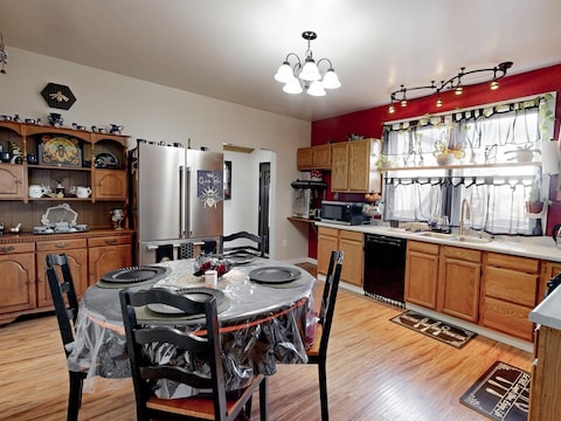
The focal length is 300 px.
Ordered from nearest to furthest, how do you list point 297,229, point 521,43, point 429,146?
point 521,43, point 429,146, point 297,229

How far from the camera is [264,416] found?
162 cm

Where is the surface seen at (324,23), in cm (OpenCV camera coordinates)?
(36, -149, 238)

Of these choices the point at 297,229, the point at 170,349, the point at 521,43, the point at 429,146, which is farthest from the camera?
the point at 297,229

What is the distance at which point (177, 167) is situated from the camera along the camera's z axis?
3718mm

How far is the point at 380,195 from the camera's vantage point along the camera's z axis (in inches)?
172

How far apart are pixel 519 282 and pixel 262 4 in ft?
10.2

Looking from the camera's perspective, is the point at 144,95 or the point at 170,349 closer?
the point at 170,349

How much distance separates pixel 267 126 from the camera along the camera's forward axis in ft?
17.3

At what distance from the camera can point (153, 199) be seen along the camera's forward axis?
3.62 meters

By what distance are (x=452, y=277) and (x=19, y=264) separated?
4.28 metres

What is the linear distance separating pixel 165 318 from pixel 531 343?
298 centimetres

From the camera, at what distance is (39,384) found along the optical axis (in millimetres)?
2252

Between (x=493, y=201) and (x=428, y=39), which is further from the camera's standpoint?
(x=493, y=201)

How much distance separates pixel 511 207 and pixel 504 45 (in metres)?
1.65

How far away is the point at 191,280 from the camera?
1.86 meters

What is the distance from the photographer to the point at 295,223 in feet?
18.7

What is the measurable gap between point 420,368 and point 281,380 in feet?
3.63

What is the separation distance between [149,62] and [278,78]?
2.00 metres

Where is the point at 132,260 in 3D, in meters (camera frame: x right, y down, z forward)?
(-1.72, 0.58, 3.74)

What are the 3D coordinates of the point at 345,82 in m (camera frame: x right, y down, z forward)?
(0.81, -1.56, 3.63)

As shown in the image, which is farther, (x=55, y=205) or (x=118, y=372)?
(x=55, y=205)

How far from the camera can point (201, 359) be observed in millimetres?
1374
